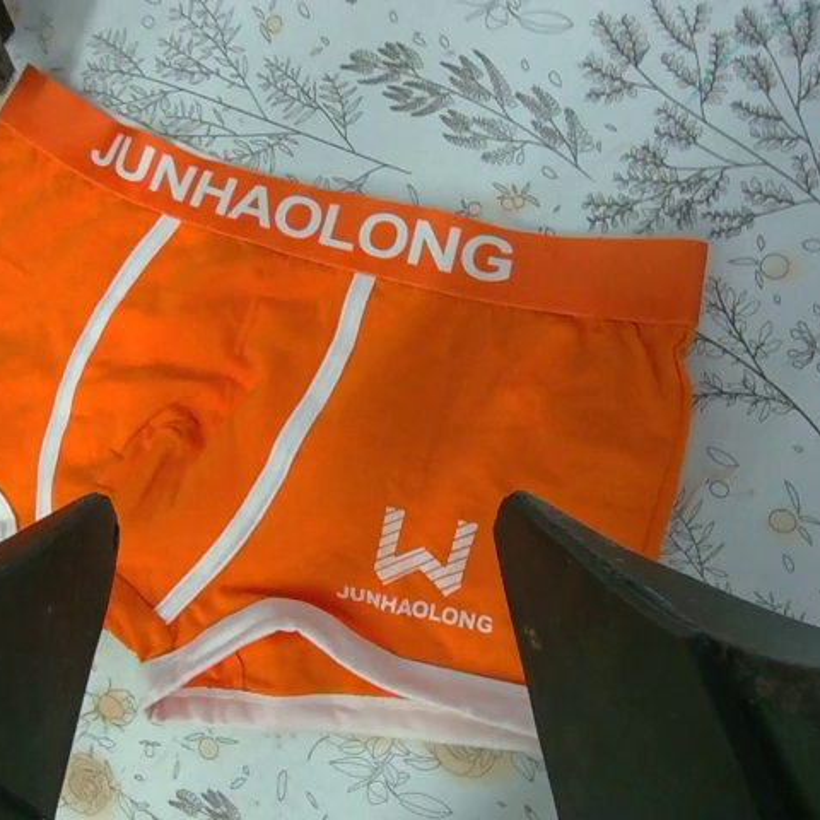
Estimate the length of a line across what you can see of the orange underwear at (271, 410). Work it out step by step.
Physical size ≈ 22.9 cm
Edge pixels: (191, 719), (328, 192)
Size in the image = √((328 − 191)² + (719 − 192)²) = 545 px
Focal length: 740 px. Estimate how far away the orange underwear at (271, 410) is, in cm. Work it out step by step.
Distance = focal length × physical size / size in the image = 740 × 22.9 / 545 = 31.1 cm
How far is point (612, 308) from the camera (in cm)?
26.8
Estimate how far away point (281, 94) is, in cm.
31.7
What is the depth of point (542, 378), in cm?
27.5
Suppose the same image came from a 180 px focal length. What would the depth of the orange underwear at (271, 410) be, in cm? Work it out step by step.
Distance = focal length × physical size / size in the image = 180 × 22.9 / 545 = 7.6 cm
